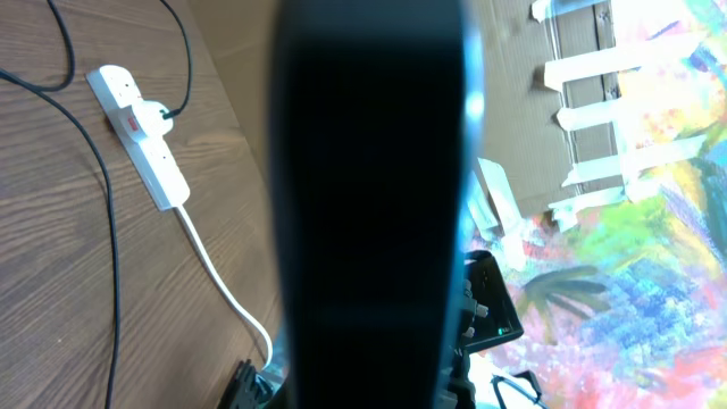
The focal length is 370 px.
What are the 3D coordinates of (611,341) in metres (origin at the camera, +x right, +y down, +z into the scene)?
(0.725, 0.400, 1.071)

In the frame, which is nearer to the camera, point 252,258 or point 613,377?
point 252,258

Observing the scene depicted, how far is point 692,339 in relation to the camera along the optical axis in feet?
3.449

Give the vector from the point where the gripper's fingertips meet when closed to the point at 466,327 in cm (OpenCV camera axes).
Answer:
(7.3, 5.3, 16.5)

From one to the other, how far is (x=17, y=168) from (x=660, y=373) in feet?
5.025

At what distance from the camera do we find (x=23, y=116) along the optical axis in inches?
15.06

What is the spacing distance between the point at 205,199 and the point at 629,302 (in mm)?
1128

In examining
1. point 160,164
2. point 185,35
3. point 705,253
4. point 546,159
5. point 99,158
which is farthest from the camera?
point 705,253

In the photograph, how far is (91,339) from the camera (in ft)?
1.262

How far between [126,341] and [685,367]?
143.0 centimetres

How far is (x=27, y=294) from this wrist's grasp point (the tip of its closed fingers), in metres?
0.398

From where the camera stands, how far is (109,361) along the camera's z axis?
39.7 cm

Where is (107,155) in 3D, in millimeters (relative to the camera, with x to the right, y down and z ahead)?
(-333, -65, 474)

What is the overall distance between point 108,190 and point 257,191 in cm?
42.8

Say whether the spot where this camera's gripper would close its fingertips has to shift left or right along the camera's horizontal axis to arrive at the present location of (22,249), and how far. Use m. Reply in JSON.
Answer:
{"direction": "left", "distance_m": 0.323}

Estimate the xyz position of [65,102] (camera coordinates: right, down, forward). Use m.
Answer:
(-0.357, -0.122, 0.436)

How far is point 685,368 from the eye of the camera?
108.5cm

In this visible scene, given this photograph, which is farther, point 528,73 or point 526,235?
point 526,235

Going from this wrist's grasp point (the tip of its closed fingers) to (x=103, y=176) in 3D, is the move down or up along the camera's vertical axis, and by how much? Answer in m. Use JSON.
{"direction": "up", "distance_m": 0.069}

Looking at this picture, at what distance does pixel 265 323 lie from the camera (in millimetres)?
739

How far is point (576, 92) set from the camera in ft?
2.751

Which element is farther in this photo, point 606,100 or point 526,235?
point 526,235

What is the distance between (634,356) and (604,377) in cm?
10.9

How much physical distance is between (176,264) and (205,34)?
58.4cm

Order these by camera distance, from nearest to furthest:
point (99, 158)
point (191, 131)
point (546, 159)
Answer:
point (99, 158)
point (191, 131)
point (546, 159)

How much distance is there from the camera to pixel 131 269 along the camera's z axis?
0.460 m

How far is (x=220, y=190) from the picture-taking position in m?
0.723
